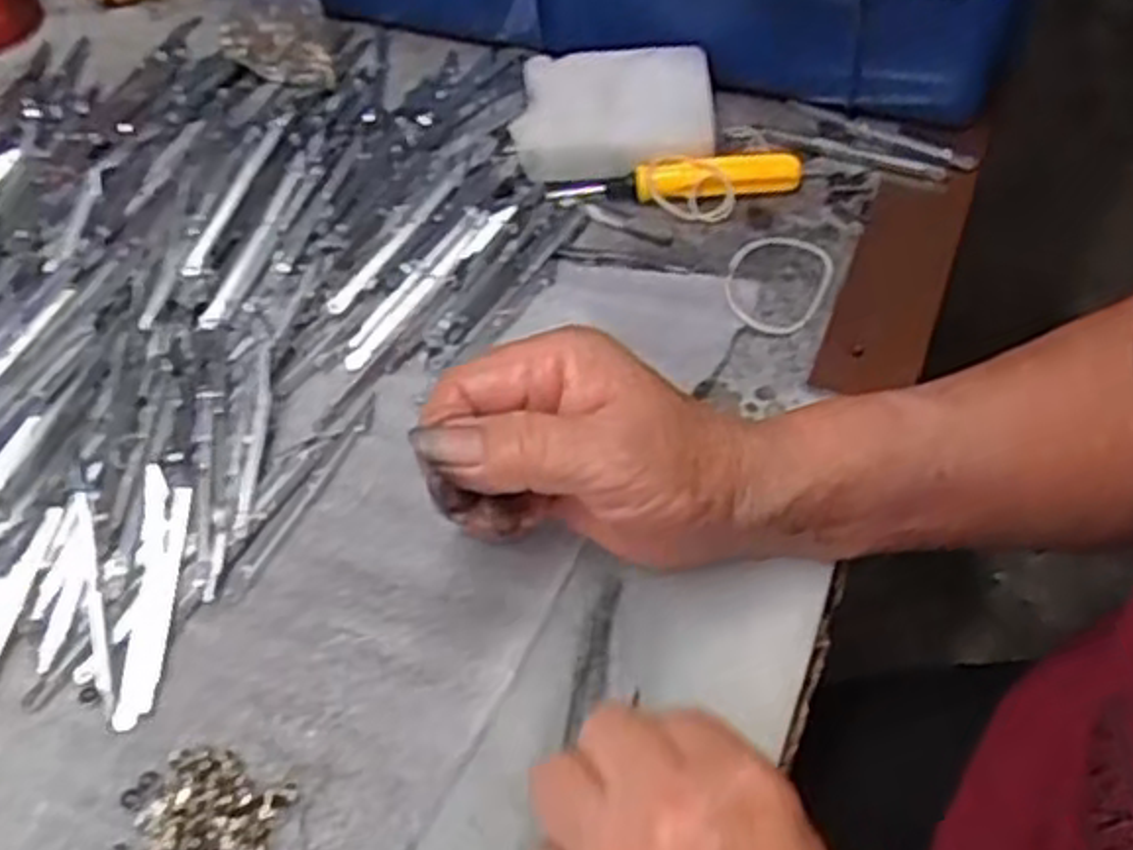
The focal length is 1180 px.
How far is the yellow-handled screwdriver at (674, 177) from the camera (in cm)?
50.5
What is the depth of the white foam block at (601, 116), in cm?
52.3
